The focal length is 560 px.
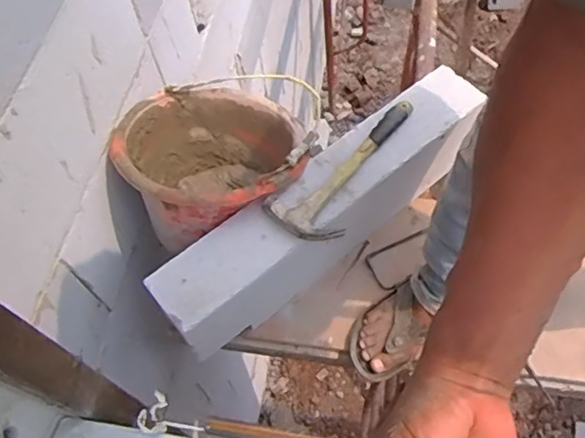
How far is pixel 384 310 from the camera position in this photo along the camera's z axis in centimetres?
89.6

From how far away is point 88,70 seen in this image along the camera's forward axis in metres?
0.731

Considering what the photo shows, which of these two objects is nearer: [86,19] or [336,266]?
[86,19]

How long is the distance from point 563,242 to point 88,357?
710 millimetres

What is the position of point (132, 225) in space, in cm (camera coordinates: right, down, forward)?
(-26.5, 1.1, 91.9)

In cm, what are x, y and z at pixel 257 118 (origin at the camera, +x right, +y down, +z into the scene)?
(-5.8, -17.0, 93.5)

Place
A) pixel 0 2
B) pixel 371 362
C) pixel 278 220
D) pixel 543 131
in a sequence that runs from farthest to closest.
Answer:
pixel 371 362, pixel 278 220, pixel 0 2, pixel 543 131

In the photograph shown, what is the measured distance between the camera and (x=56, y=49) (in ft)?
2.143

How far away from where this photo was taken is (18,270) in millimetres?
639

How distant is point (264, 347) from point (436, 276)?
12.05 inches

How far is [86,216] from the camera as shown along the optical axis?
0.774 meters

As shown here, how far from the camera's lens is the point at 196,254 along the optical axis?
2.497 ft

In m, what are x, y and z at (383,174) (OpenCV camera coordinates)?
(0.133, -0.065, 0.818)

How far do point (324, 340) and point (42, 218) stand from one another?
466mm

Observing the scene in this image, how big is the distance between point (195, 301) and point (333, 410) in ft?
6.060

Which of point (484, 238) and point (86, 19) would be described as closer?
point (484, 238)

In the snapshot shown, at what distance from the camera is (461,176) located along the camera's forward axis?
680 millimetres

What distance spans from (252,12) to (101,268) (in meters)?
0.992

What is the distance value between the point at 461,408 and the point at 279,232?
0.479m

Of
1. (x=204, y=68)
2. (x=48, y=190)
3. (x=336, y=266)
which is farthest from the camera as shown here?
(x=204, y=68)

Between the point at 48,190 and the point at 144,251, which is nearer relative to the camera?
the point at 48,190

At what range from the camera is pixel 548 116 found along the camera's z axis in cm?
30.9

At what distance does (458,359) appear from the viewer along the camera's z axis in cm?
32.3
